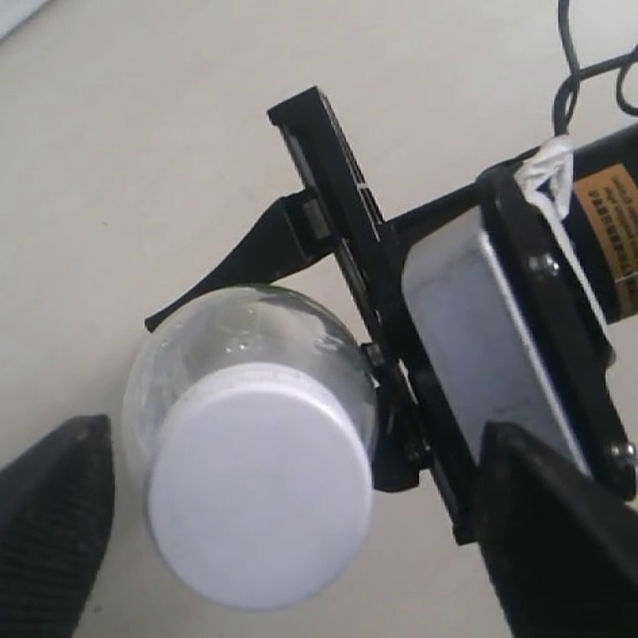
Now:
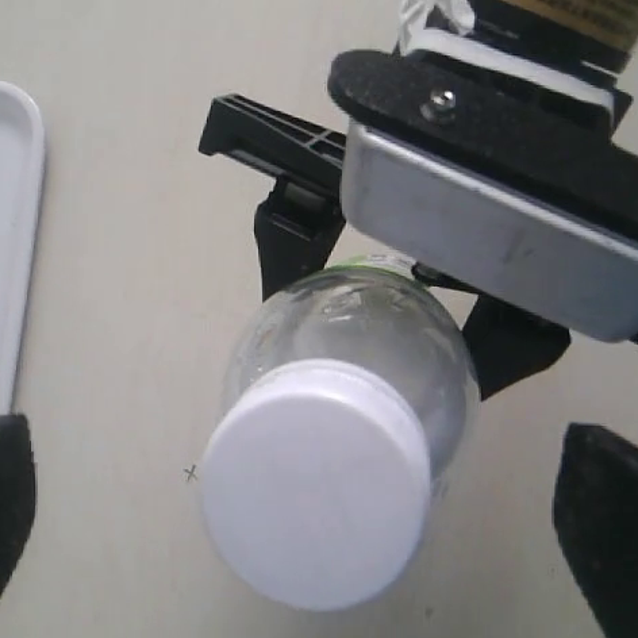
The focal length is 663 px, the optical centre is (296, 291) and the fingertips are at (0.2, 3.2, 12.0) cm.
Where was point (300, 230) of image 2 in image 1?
[299, 243]
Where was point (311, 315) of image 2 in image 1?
[300, 337]
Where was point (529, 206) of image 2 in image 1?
[548, 386]
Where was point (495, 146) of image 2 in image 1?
[558, 326]
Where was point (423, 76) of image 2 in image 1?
[544, 235]
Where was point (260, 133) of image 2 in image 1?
[329, 144]
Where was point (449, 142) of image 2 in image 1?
[537, 299]
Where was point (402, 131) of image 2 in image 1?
[509, 262]
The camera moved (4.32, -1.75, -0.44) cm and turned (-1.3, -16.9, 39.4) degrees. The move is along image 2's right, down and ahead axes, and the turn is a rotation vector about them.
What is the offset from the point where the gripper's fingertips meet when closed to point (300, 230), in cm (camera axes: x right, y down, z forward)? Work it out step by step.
Same point in image 1: (299, 243)
Lens distortion: small
Without the rotation = (299, 243) rotated by (1.3, 16.9, -39.4) degrees = (447, 170)
Shift in x = 447 - 300 = 147 px
Pixels from centre = 447 - 296 = 151 px
Depth = (focal length * move right - pixels from centre * move ahead) / shift = (663 * 4.32 - 151 * (-0.44)) / 147 = (2864.16 - (-66.44)) / 147 = 2930.6 / 147 = 19.9 cm
Right of the camera = (x - centre x) * depth / focal length = (300 - 296) * 19.9 / 663 = 0.1 cm
Down from the camera = (y - centre y) * depth / focal length = (230 - 291) * 19.9 / 663 = -1.8 cm
Offset = (right, down, depth) - fingertips = (0.1, -1.8, 19.9) - (0.2, 3.2, 12.0) = (-0.1, -5.0, 7.9) cm
Is that point where the fingertips would close? no
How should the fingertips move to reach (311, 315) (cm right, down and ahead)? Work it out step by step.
Same point in image 1: (300, 337)
Lens distortion: small
Without the rotation = (300, 337) rotated by (1.3, 16.9, -39.4) degrees = (511, 244)
Shift in x = 511 - 311 = 200 px
Pixels from centre = 511 - 296 = 215 px
Depth = (focal length * move right - pixels from centre * move ahead) / shift = (663 * 4.32 - 215 * (-0.44)) / 200 = (2864.16 - (-94.6)) / 200 = 2958.76 / 200 = 14.8 cm
Right of the camera = (x - centre x) * depth / focal length = (311 - 296) * 14.8 / 663 = 0.3 cm
Down from the camera = (y - centre y) * depth / focal length = (315 - 291) * 14.8 / 663 = 0.5 cm
Offset = (right, down, depth) - fingertips = (0.3, 0.5, 14.8) - (0.2, 3.2, 12.0) = (0.1, -2.7, 2.8) cm
Is that point where the fingertips would close? no
